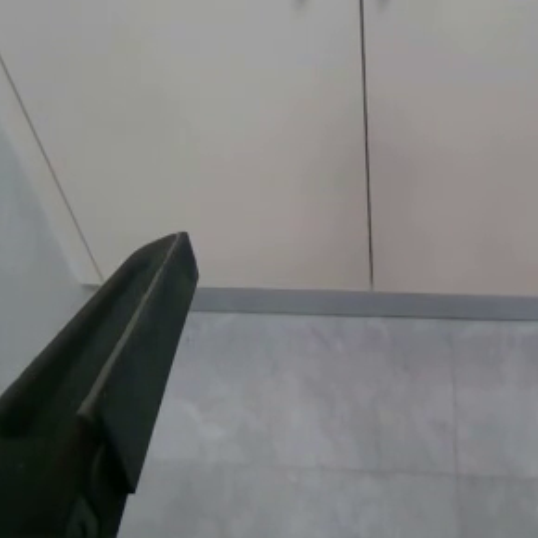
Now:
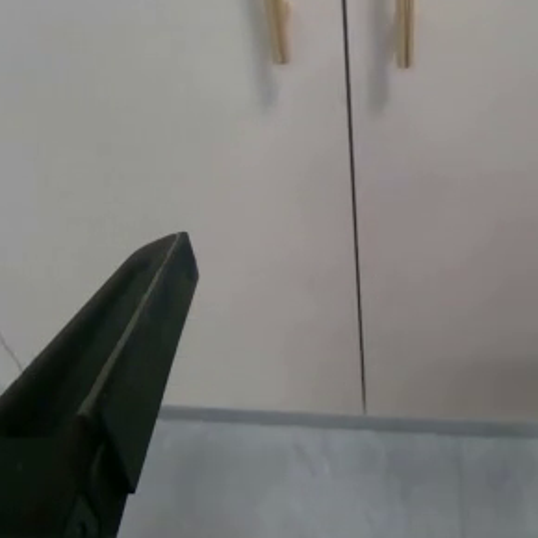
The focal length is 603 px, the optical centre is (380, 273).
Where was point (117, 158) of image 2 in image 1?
[186, 48]
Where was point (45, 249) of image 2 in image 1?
[123, 131]
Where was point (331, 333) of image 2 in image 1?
[344, 206]
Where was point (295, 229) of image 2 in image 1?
[319, 108]
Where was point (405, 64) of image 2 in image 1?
out of view
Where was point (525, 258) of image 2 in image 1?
[496, 132]
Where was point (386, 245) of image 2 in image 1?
[388, 122]
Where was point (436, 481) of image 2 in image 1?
[431, 353]
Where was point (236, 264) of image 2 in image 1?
[271, 141]
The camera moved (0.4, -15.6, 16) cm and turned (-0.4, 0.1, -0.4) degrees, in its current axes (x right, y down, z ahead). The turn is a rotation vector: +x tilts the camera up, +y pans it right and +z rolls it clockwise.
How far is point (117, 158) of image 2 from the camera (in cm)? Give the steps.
Same point in image 1: (186, 48)
Lens distortion: small
Corrected for the turn = (186, 48) rotated by (0.4, -0.1, 0.4) degrees = (186, 42)
Shift in y = 42 - 158 = -116 px
Pixels from centre = 42 - 273 = -231 px
Depth = (focal length * move down - pixels from centre * move ahead) / shift = (603 * (-15.6) - (-231) * 16) / (-116) = (-9406.8 - (-3696)) / (-116) = -5710.8 / (-116) = 49.2 cm
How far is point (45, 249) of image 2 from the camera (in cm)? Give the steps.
Same point in image 1: (123, 131)
Lens distortion: too large to triangulate
Depth by eye: about 55.7 cm
